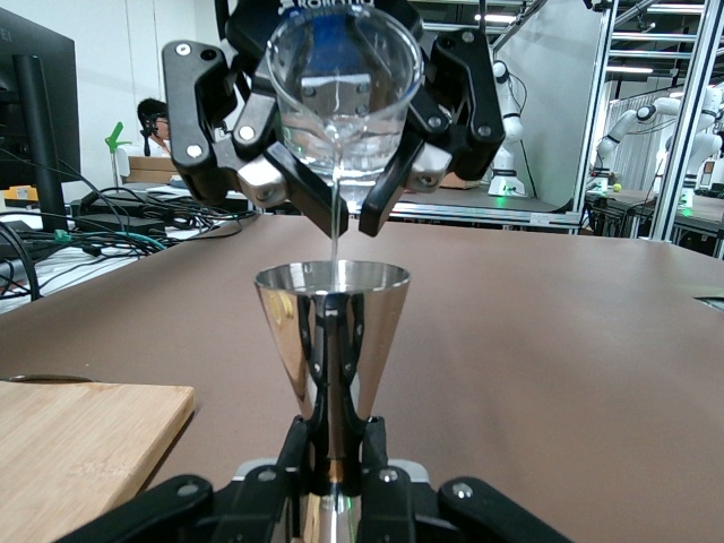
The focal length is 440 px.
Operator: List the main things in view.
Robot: Two grippers, clear container, metal jigger, wooden board, brown tabletop, monitor, cables, white robot arms
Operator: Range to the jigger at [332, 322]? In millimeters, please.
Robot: 114 millimetres.
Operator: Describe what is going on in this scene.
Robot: One robot gripper tilts a clear container and pours a thin stream of clear liquid into a shiny metal cup held by another gripper. This happens over a brown tabletop in what looks like a robotics lab. Cables and a monitor are on the left, and white robot arms stand in the background.
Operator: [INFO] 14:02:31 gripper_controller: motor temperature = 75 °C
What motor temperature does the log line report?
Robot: The log line reports a motor temperature of 75 °C.
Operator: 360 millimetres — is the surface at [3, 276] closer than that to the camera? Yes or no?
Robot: No.
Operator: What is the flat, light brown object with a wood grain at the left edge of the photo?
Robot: It looks like a wooden board.
